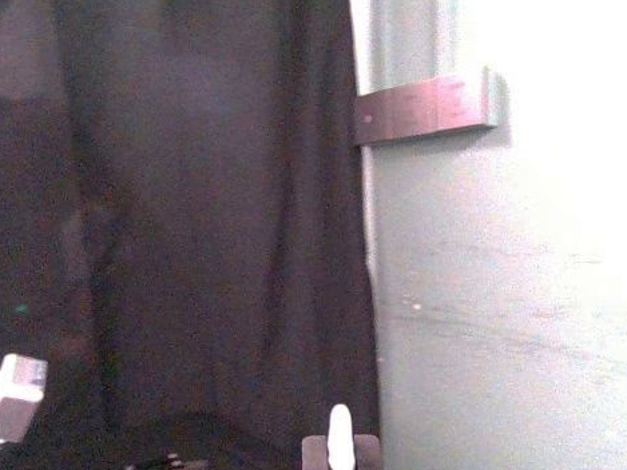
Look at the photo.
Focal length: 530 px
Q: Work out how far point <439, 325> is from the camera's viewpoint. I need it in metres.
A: 0.919 m
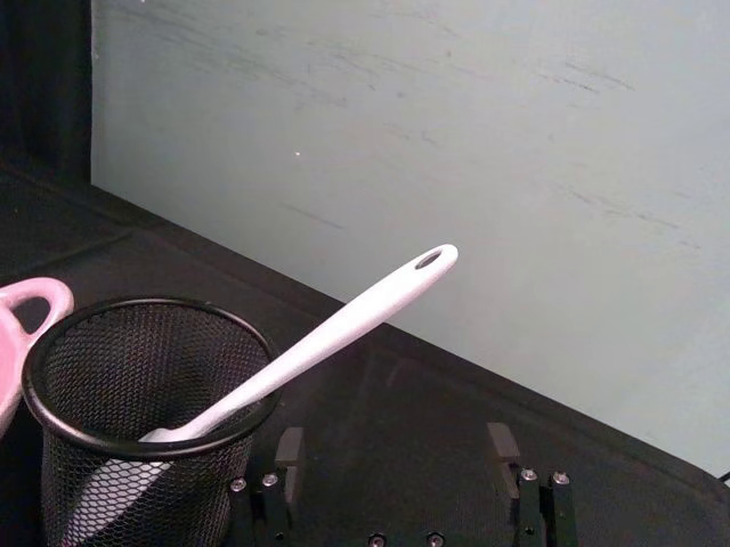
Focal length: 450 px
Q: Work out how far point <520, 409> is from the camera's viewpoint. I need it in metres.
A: 0.381 m
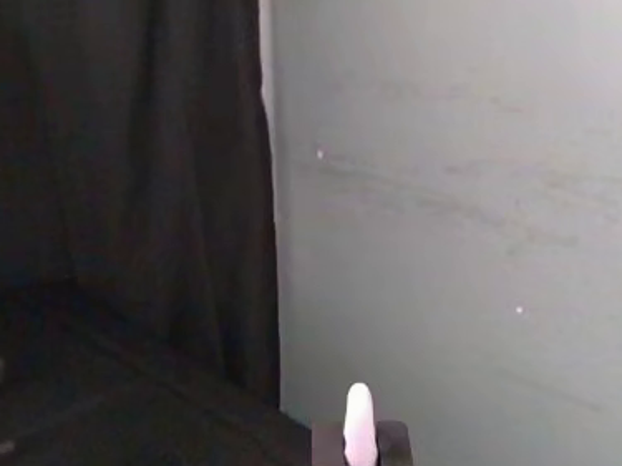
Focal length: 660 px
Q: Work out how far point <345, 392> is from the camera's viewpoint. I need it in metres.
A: 1.042 m
